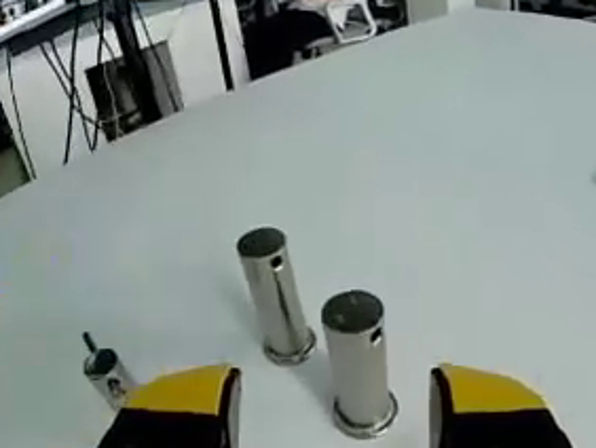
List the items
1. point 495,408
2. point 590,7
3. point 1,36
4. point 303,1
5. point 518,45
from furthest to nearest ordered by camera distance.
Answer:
point 590,7
point 303,1
point 518,45
point 1,36
point 495,408

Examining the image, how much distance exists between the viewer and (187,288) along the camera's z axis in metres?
0.255

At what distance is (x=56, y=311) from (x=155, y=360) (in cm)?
9.0

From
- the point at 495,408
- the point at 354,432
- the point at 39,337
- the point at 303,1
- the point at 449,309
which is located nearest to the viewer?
the point at 495,408

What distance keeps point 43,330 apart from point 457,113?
1.258 ft

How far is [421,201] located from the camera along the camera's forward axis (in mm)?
288

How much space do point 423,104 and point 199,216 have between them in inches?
9.78

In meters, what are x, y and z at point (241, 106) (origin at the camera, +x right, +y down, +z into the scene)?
(-0.065, -0.134, 0.501)

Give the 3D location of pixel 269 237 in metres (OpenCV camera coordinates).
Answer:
(-0.011, 0.005, 0.175)

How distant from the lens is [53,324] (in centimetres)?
24.1

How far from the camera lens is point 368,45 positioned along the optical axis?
2.123 ft

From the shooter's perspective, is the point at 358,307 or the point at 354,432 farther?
the point at 354,432

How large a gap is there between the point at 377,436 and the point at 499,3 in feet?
12.348

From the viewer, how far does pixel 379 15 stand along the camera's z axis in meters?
3.204

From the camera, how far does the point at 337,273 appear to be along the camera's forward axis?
9.70 inches

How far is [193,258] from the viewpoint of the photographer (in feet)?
0.913

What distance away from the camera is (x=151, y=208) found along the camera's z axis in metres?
0.339

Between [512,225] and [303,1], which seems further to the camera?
[303,1]

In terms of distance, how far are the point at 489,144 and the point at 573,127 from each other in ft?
0.293

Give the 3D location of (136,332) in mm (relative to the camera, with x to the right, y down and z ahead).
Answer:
(-88, 61, 230)

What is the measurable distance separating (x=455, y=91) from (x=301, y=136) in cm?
17.8

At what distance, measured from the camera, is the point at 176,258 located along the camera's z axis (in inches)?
11.01

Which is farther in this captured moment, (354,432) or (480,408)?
(354,432)
